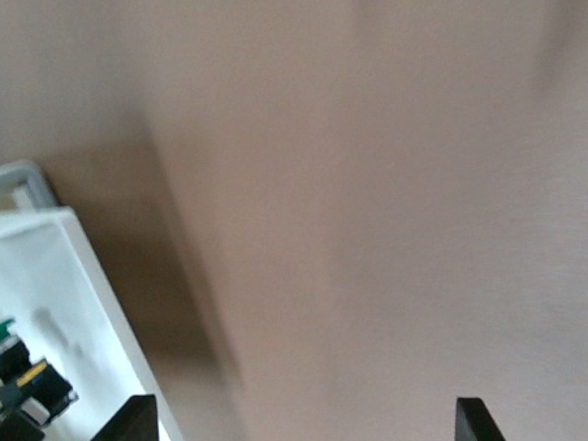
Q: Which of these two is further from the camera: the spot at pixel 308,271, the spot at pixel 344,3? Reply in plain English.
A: The more distant is the spot at pixel 308,271.
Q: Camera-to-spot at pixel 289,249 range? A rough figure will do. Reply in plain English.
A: Depth: 14 inches.
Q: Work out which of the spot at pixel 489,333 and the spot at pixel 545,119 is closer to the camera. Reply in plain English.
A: The spot at pixel 545,119 is nearer.
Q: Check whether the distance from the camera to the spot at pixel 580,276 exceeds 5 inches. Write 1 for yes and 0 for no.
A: 1
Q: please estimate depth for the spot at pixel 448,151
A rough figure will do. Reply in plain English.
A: Estimated at 11 inches.
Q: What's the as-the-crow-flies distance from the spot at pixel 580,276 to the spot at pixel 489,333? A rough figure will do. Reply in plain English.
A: About 3 inches, straight-line.
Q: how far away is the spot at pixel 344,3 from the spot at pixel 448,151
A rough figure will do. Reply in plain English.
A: 4 inches
